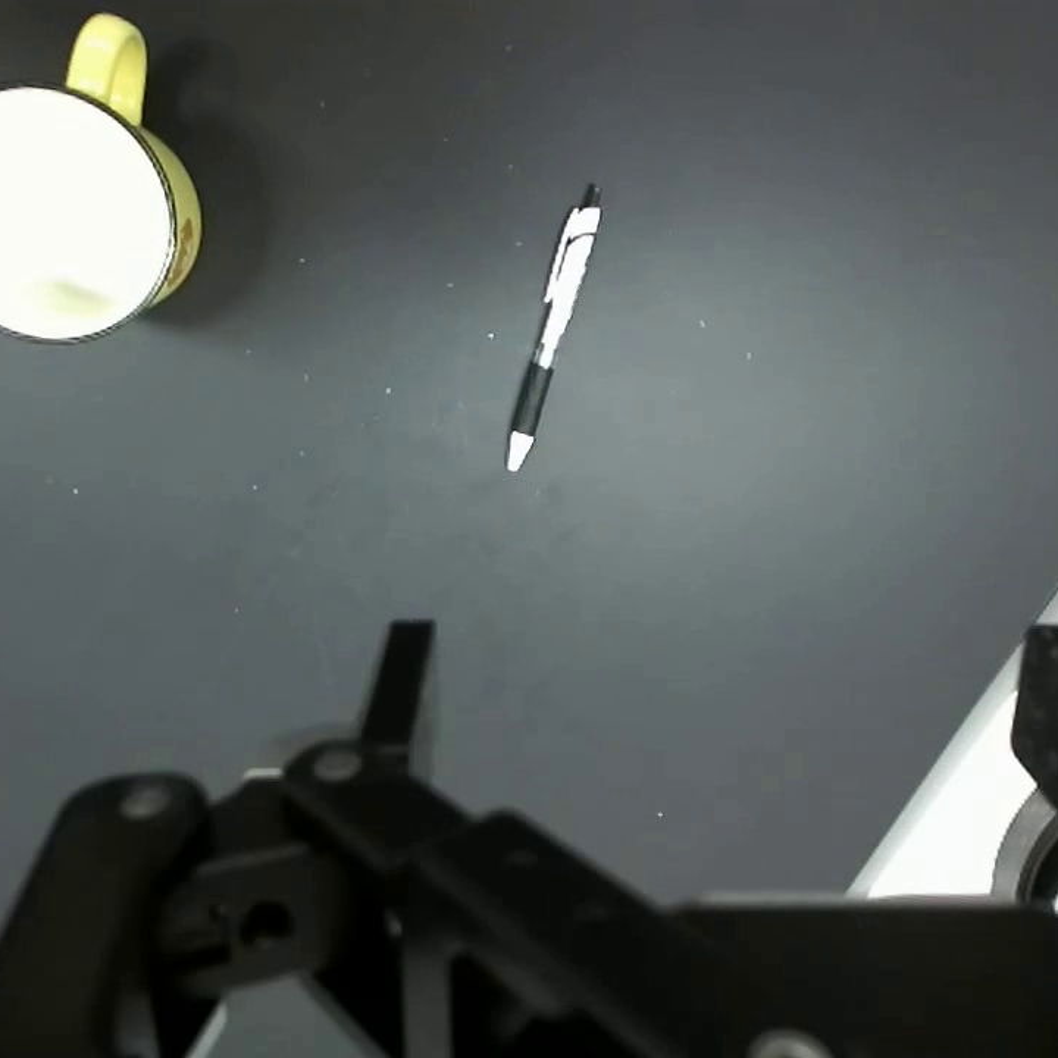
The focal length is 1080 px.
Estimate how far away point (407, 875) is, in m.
0.09
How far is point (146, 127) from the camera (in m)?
0.48
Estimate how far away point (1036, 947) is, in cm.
9.1
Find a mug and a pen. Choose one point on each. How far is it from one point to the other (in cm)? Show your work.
Mug: at (52, 188), depth ≈ 40.6 cm
Pen: at (581, 222), depth ≈ 51.1 cm
Offset across the image ≈ 20.4 cm
Depth offset = 51.1 - 40.6 = 10.5 cm
Distance = √(offset across the image² + depth offset²) = √(20.4² + 10.5²) = 22.9 cm
